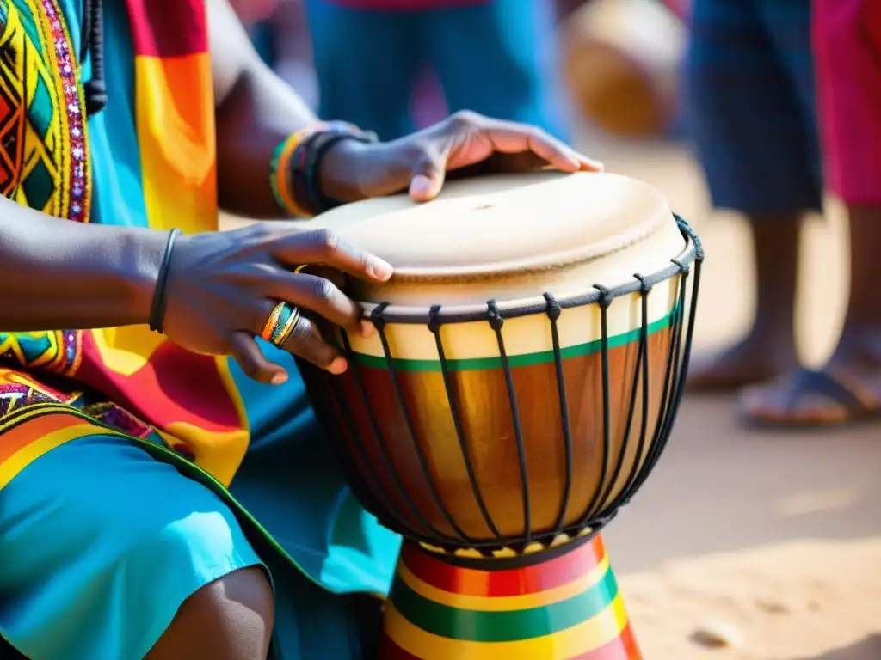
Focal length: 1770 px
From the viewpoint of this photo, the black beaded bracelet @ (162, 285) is 1236 millimetres away.
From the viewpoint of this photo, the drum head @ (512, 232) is 1274 millimetres away.
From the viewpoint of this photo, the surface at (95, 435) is 1298 millimetres away.
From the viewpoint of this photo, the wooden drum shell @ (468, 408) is 1288 millimetres away.
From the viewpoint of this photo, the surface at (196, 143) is 1475 millimetres away.
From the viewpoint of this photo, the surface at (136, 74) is 1439 millimetres away.
